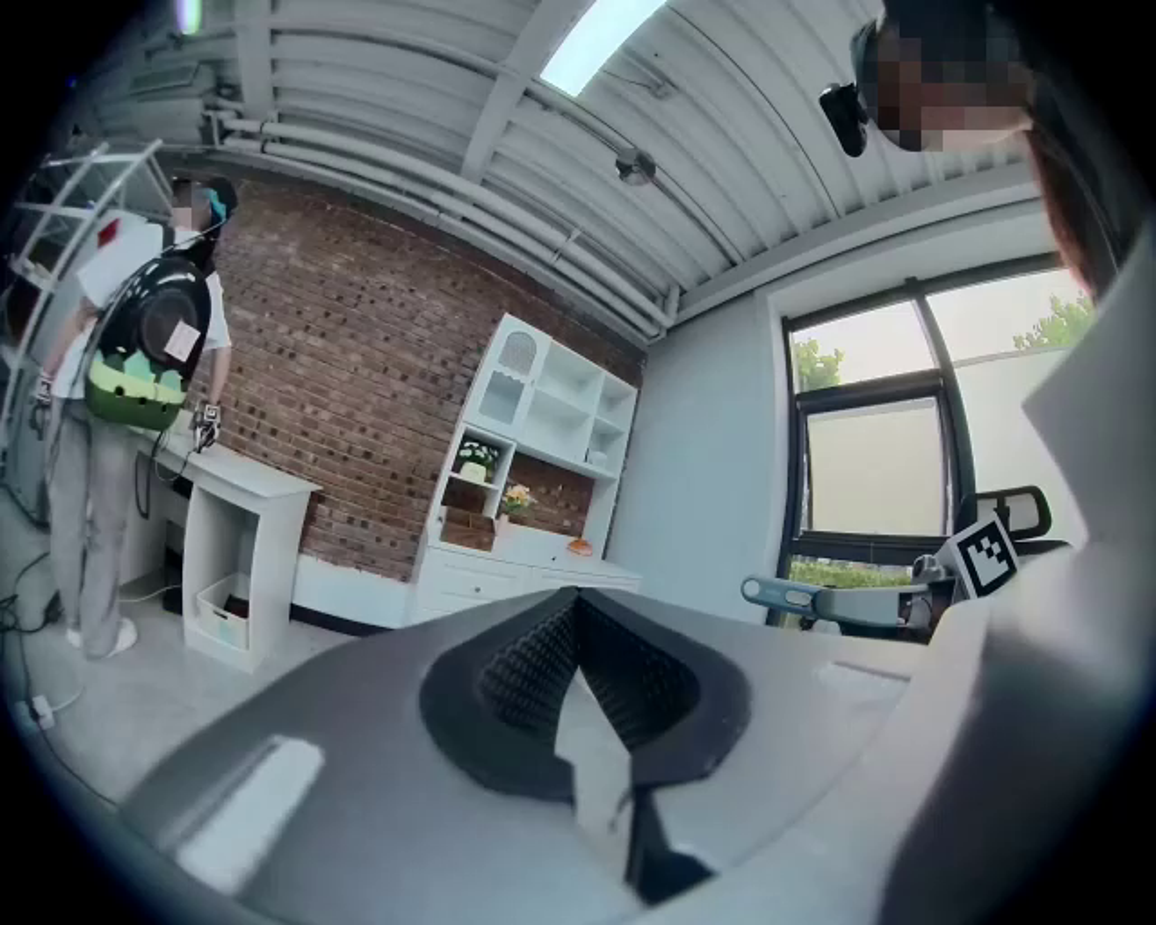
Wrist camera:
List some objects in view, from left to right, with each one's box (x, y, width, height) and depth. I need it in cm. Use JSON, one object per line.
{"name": "potted plant", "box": [453, 437, 47, 47], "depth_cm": 131.4}
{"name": "potted plant", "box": [500, 484, 35, 38], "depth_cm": 138.8}

